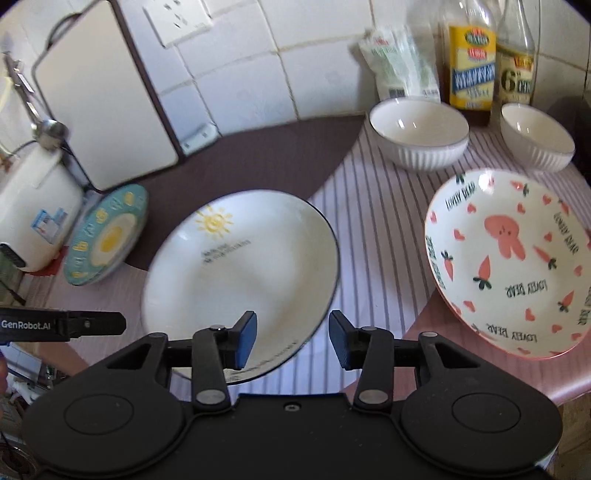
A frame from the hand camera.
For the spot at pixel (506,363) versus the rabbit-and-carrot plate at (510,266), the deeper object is the rabbit-and-carrot plate at (510,266).
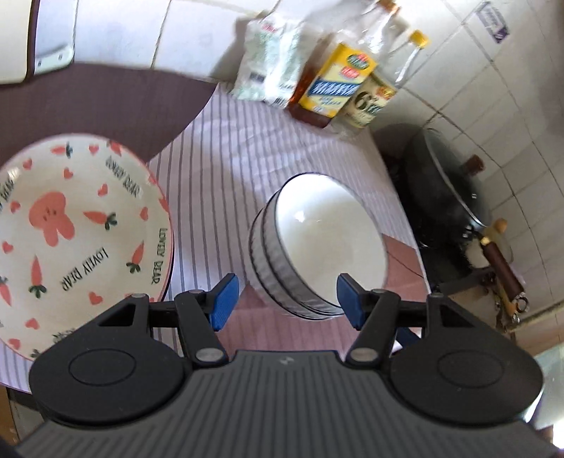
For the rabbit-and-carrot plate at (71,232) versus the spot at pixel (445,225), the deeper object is the spot at pixel (445,225).
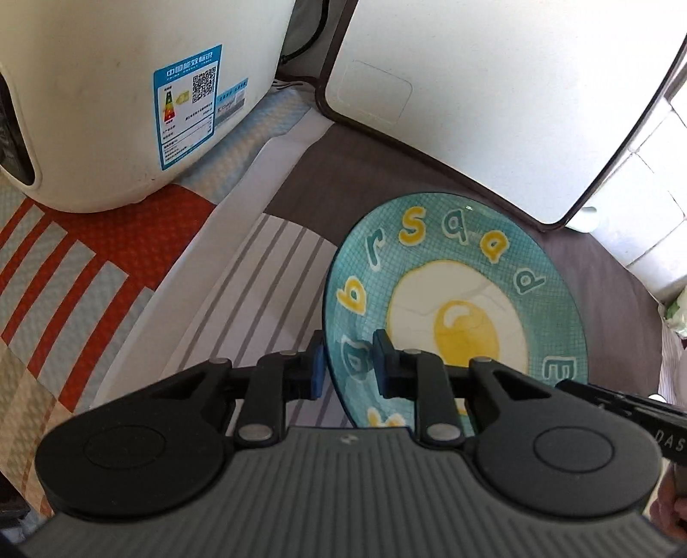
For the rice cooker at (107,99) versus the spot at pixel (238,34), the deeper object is the spot at pixel (238,34).
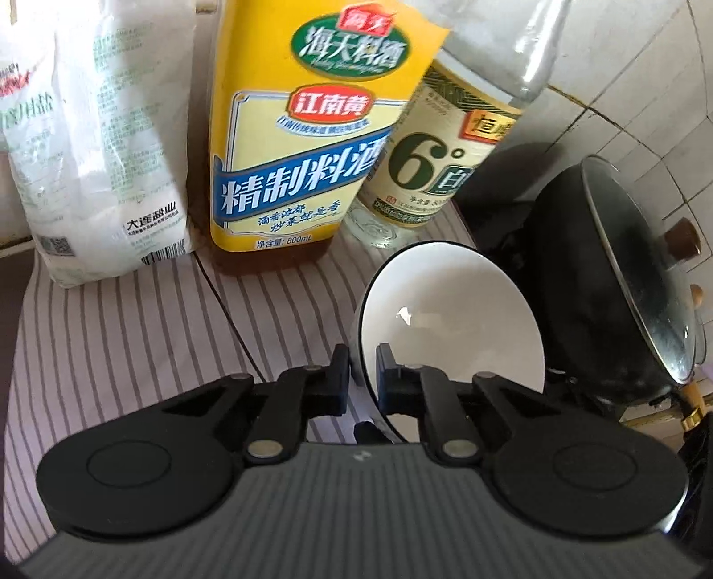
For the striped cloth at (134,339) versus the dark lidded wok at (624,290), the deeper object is the dark lidded wok.
